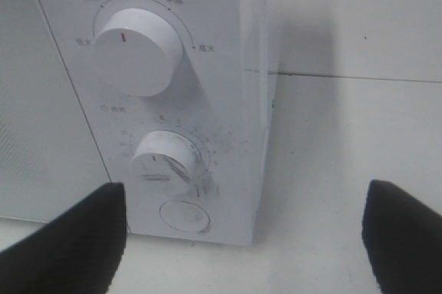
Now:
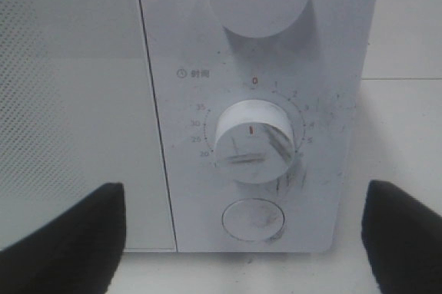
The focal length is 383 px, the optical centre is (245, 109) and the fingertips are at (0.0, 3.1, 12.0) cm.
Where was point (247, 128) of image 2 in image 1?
[151, 156]
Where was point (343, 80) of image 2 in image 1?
[231, 122]
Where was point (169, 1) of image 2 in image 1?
[83, 58]
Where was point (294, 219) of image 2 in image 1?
[217, 219]
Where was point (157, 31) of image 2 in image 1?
[79, 78]
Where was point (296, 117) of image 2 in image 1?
[200, 145]
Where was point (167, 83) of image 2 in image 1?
[95, 114]
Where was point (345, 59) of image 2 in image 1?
[229, 107]
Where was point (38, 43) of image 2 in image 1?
out of view
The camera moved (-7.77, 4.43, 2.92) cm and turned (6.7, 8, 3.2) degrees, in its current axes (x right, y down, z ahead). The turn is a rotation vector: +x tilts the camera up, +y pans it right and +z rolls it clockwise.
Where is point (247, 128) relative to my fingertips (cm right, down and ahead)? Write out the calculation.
In image 1: (151, 156)
Lens distortion: small
Without the rotation = (151, 156) rotated by (-6.7, -8, -3.2) degrees = (93, 213)
Parallax in x = 93 - 247 = -154 px
Pixels from centre = 93 - 245 = -152 px
Depth = (focal length * move right - pixels from centre * move ahead) / parallax = (383 * (-7.77) - (-152) * 2.92) / (-154) = (-2975.91 - (-443.84)) / (-154) = -2532.07 / (-154) = 16.4 cm
Right of the camera = (x - centre x) * depth / focal length = (247 - 245) * 16.4 / 383 = 0.1 cm
Down from the camera = (y - centre y) * depth / focal length = (128 - 109) * 16.4 / 383 = 0.8 cm
Offset = (right, down, depth) - fingertips = (0.1, 0.8, 16.4) - (0.0, 3.1, 12.0) = (0.1, -2.3, 4.4) cm
Is that point where the fingertips would close? no
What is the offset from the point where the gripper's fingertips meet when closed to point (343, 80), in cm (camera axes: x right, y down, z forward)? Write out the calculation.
In image 1: (231, 122)
Lens distortion: small
Without the rotation = (231, 122) rotated by (-6.7, -8, -3.2) degrees = (178, 170)
Parallax in x = 178 - 343 = -165 px
Pixels from centre = 178 - 245 = -67 px
Depth = (focal length * move right - pixels from centre * move ahead) / parallax = (383 * (-7.77) - (-67) * 2.92) / (-165) = (-2975.91 - (-195.64)) / (-165) = -2780.27 / (-165) = 16.9 cm
Right of the camera = (x - centre x) * depth / focal length = (343 - 245) * 16.9 / 383 = 4.3 cm
Down from the camera = (y - centre y) * depth / focal length = (80 - 109) * 16.9 / 383 = -1.3 cm
Offset = (right, down, depth) - fingertips = (4.3, -1.3, 16.9) - (0.0, 3.1, 12.0) = (4.3, -4.4, 4.9) cm
Is that point where the fingertips would close? no
